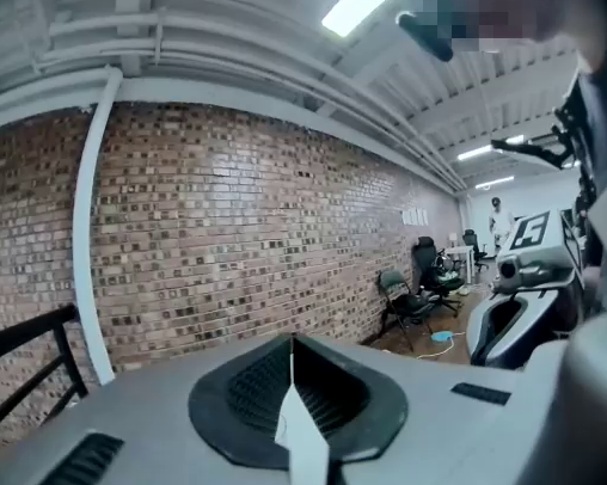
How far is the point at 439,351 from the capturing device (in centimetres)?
136.6

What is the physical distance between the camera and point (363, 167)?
2.097 meters

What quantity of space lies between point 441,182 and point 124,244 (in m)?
6.026

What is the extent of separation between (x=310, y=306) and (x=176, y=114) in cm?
180.8

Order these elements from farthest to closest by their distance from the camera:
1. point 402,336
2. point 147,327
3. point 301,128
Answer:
point 402,336
point 301,128
point 147,327

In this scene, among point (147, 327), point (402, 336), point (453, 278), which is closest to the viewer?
point (147, 327)

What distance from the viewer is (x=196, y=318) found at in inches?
36.95

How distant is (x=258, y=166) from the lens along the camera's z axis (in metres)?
1.303

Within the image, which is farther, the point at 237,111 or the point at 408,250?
the point at 408,250

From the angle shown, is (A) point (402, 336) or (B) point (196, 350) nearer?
(B) point (196, 350)

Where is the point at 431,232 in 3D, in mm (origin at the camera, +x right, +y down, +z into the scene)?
(2579, -214, 3264)

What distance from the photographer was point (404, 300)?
1741mm

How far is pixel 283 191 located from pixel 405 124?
6.275ft

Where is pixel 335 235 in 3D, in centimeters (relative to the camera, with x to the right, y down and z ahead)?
(29.4, -6.1, 166.9)

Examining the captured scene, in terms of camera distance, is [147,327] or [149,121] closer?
[147,327]

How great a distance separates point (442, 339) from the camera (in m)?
1.529

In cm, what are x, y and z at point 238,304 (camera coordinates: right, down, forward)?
(-42.5, 40.8, 110.2)

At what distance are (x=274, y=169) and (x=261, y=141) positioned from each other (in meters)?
0.261

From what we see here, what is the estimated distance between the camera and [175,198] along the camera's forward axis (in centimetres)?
94.2

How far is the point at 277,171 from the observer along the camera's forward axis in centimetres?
139.5

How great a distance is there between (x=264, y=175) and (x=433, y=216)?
370.5cm

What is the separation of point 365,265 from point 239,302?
1328 mm

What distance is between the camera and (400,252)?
2362 millimetres
